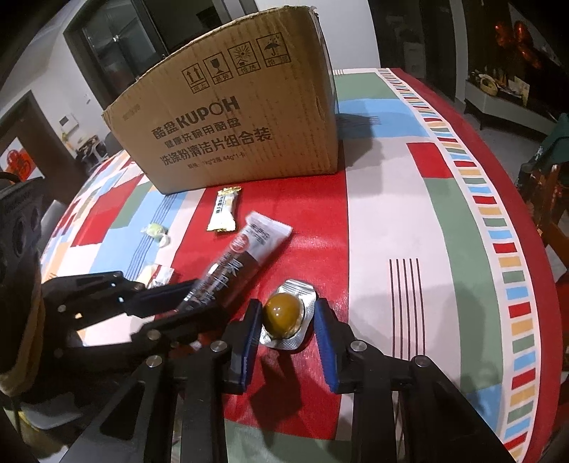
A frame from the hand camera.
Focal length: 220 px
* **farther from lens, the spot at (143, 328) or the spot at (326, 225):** the spot at (326, 225)
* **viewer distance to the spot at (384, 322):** 11 cm
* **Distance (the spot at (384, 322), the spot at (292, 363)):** 6 cm
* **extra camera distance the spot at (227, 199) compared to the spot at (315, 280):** 6 cm
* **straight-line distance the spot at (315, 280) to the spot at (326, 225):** 4 cm
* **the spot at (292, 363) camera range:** 12 cm
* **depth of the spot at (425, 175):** 16 cm
